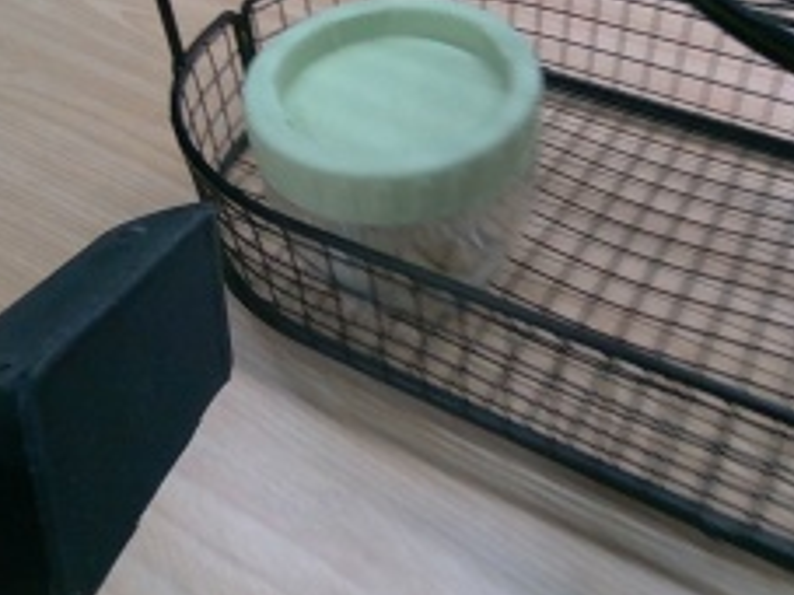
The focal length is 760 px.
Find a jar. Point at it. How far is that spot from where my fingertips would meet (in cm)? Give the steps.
Where the fingertips would meet: at (559, 236), depth ≈ 11.2 cm
Jar: at (393, 85), depth ≈ 21.3 cm
Ahead = object depth - fingertip depth = 21.3 - 11.2 = 10.1 cm
Right of the fingertips ≈ -3.8 cm
Down from the fingertips ≈ -3.6 cm
Straight-line distance = √(ahead² + right² + down²) = √(10.1² + (-3.8)² + (-3.6)²) = 11.4 cm
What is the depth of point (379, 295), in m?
0.201
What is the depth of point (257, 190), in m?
0.285
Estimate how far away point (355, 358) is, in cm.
22.3
